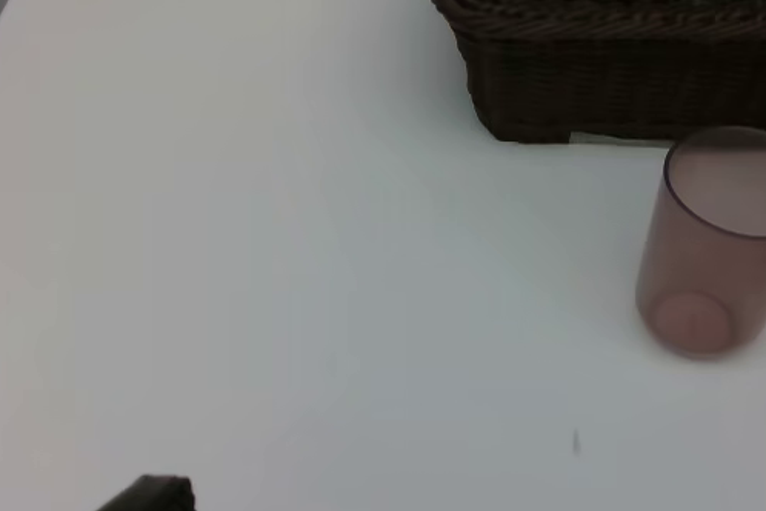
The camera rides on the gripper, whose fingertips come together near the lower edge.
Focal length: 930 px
Distance from the claw tips to the cup near 731,243 is estimated at 0.275 meters.
